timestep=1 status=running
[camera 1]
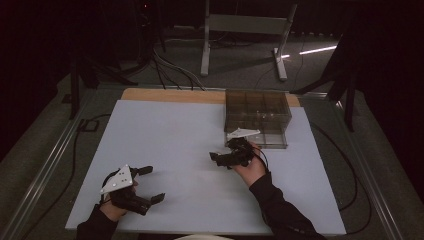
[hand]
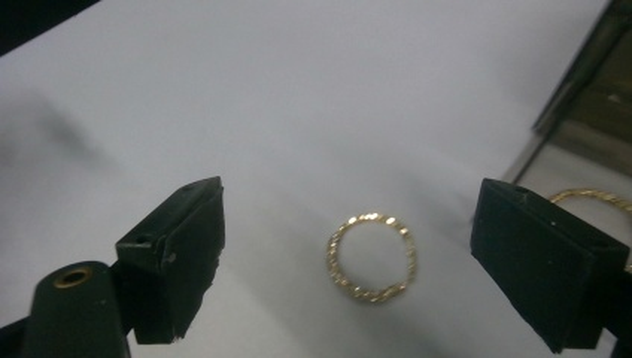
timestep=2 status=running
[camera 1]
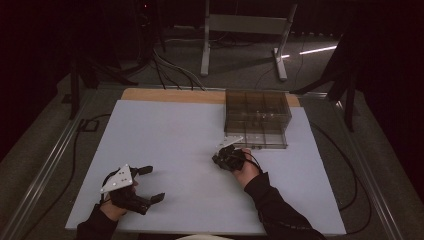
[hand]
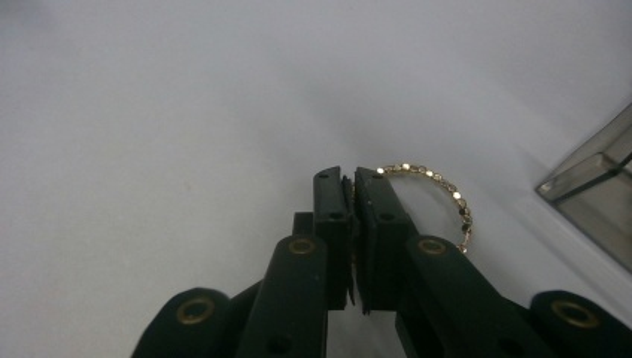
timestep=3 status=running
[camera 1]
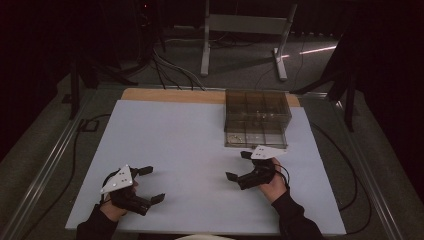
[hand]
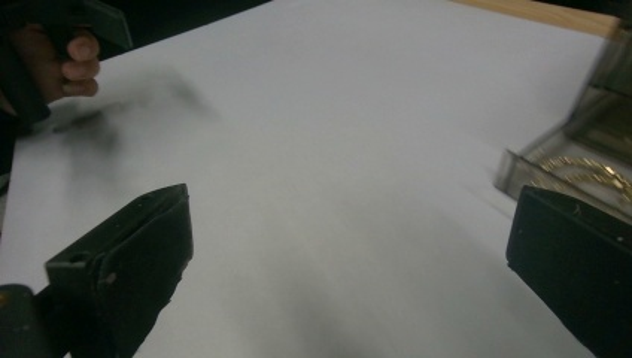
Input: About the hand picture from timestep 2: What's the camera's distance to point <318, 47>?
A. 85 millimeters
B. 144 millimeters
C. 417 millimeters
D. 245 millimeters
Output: B
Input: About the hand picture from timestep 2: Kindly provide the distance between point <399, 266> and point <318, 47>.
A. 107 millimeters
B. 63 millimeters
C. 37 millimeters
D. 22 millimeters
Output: A
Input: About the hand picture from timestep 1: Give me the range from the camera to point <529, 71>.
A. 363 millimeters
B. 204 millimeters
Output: B
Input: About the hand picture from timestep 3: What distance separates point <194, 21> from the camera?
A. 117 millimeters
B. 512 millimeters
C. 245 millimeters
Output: B
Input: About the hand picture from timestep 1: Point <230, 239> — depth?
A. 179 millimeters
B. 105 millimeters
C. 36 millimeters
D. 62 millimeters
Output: A
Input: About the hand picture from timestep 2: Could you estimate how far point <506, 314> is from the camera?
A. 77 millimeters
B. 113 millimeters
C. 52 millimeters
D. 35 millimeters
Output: C
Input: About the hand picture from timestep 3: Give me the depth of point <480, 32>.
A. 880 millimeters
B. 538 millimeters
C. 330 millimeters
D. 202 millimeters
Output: C
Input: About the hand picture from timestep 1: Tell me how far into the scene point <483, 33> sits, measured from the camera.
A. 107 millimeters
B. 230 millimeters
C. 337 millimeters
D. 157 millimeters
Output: B
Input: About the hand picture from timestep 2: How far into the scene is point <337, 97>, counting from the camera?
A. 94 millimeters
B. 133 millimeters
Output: B
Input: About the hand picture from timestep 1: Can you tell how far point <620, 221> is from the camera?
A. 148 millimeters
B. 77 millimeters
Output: A
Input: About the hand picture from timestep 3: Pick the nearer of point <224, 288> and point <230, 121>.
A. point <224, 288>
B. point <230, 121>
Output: A
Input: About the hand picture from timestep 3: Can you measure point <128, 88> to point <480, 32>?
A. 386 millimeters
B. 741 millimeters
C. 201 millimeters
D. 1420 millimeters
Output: A
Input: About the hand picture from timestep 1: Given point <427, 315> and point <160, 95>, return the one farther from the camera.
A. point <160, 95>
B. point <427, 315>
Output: A
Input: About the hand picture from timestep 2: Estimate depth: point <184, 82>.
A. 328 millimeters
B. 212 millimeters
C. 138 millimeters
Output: C
